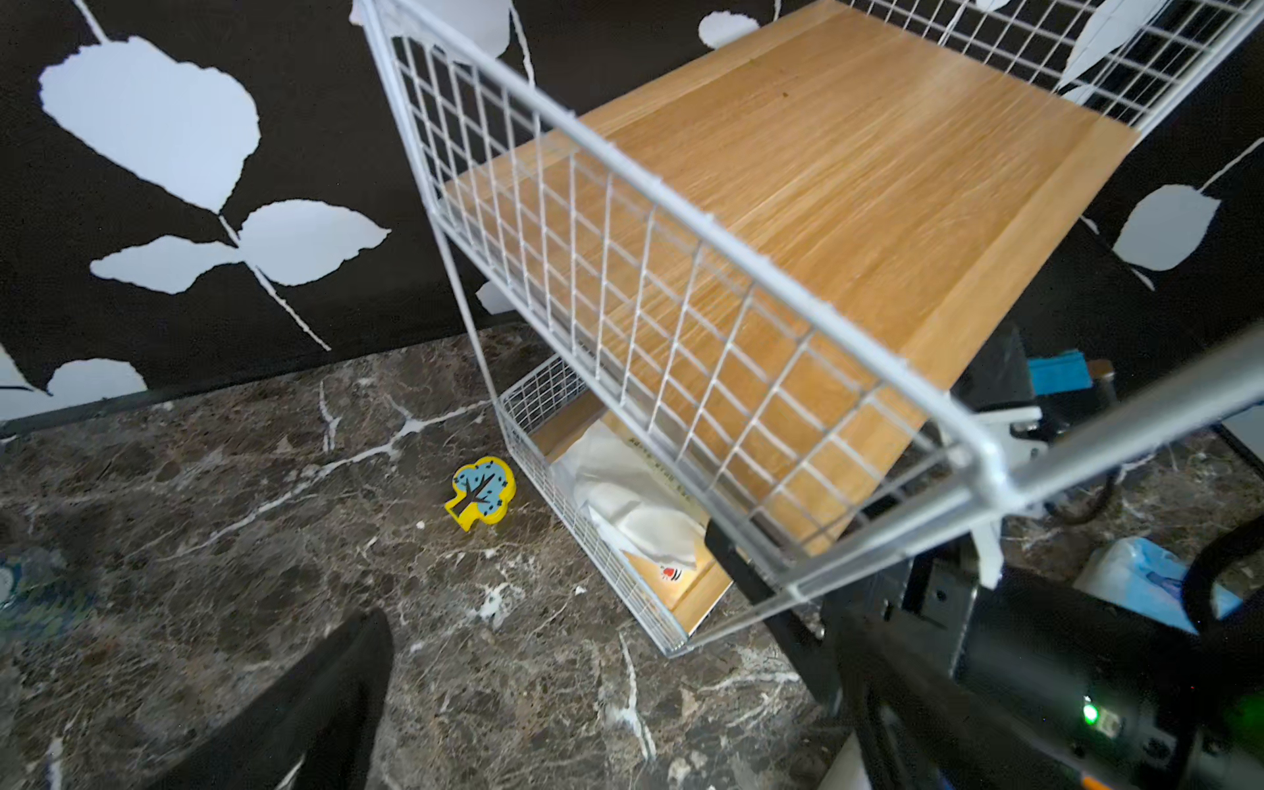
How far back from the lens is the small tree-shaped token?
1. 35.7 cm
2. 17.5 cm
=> 1
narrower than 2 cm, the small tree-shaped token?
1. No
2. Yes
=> 1
